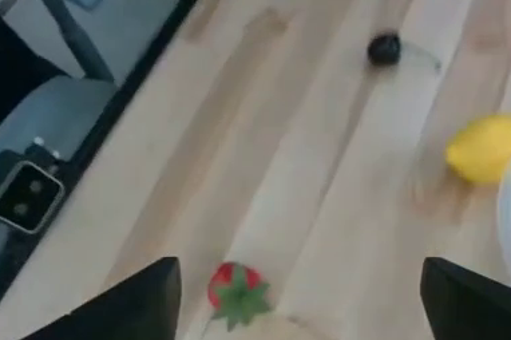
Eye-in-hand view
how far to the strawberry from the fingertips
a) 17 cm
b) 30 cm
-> a
